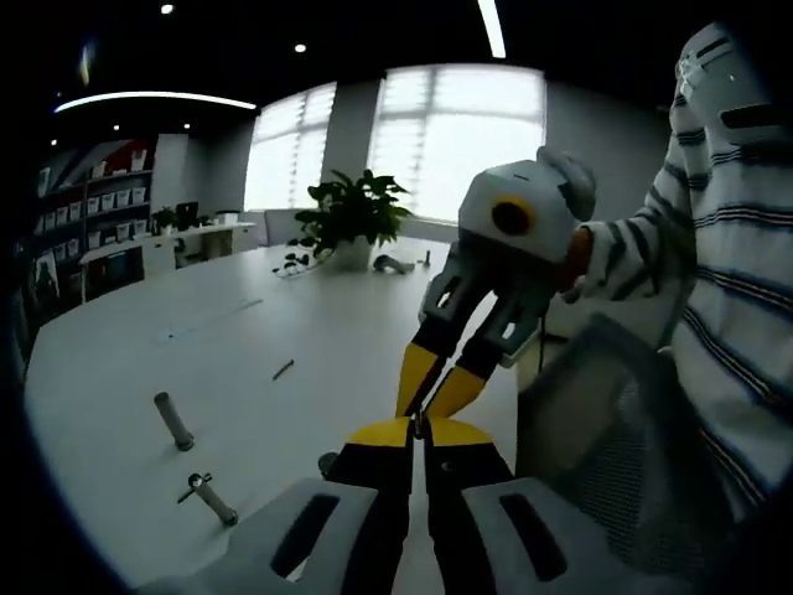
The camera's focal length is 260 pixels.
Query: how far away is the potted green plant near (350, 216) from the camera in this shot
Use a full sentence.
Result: Seen from the camera, the potted green plant near (350, 216) lies at a depth of 852 mm.
